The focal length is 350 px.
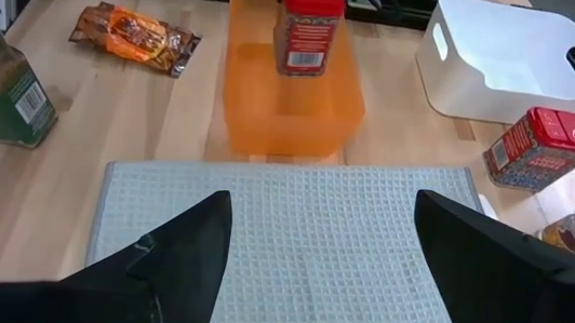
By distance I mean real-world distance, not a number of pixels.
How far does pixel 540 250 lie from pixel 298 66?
0.836ft

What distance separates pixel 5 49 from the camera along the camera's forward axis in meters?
0.258

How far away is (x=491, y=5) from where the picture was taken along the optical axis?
0.429 metres

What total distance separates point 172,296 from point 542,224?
408mm

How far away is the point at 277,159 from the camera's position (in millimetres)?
348

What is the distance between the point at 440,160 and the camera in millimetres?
382

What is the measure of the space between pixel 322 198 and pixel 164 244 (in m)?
0.265

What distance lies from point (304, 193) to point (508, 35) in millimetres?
378

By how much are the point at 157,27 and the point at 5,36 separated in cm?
15.7

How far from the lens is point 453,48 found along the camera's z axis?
0.373 meters

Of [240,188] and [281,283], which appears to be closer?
[281,283]

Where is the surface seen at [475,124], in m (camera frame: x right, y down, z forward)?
(0.229, -0.045, 0.421)

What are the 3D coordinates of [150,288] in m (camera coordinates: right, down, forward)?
(-0.022, 0.021, 0.058)

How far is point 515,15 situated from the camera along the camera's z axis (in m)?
0.441

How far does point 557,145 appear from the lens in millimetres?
314

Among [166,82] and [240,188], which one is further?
[166,82]

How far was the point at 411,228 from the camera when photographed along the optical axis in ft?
1.068

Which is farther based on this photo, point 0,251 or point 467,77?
point 467,77

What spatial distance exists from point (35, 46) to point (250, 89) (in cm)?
23.6

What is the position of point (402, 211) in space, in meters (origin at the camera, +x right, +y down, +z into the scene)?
(0.110, 0.047, 0.334)

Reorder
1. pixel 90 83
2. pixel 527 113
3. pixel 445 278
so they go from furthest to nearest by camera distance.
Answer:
1. pixel 90 83
2. pixel 527 113
3. pixel 445 278

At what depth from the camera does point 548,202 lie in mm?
373

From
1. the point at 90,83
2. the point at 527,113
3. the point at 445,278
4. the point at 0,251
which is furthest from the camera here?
the point at 90,83
